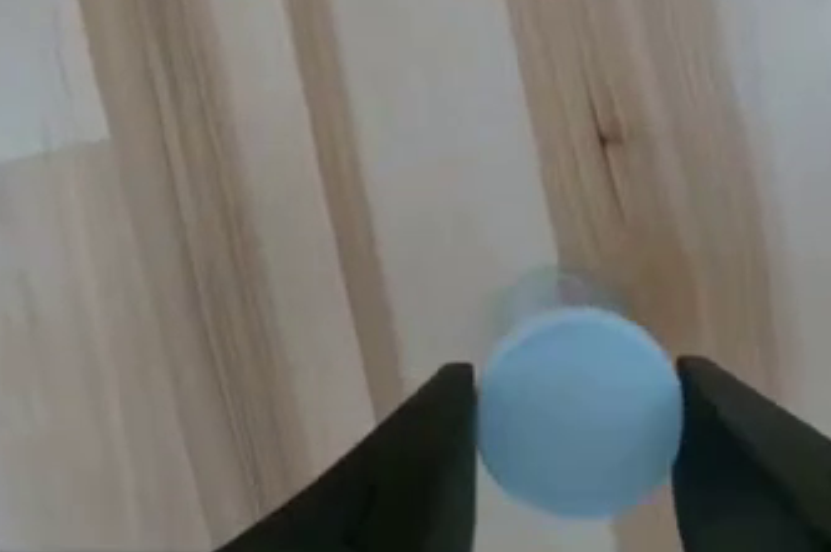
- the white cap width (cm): 2.4
